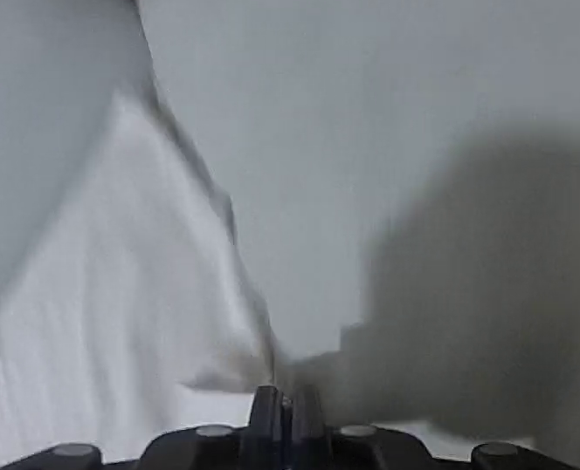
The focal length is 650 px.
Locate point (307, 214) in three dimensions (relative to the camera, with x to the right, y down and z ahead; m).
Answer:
(0.006, -0.007, 0.224)

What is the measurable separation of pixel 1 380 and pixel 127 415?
174mm

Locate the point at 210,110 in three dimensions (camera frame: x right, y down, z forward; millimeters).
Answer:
(-38, -59, 304)

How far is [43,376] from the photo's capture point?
34.7cm

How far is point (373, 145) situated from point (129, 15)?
316 millimetres

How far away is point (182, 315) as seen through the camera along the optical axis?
26.6 cm

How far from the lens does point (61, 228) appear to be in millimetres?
415

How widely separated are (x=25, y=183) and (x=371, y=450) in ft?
1.492

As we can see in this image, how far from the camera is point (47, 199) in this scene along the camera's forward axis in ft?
1.548

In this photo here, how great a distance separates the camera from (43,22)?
0.445 metres

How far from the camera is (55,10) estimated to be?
0.443 metres

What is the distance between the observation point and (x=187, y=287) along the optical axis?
27.3 cm

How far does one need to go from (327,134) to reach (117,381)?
15.2cm

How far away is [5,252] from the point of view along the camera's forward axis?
50.4 centimetres

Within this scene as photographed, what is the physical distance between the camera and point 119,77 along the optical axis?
0.459m

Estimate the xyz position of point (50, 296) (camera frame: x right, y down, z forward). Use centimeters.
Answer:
(-14.8, 3.8, 38.3)
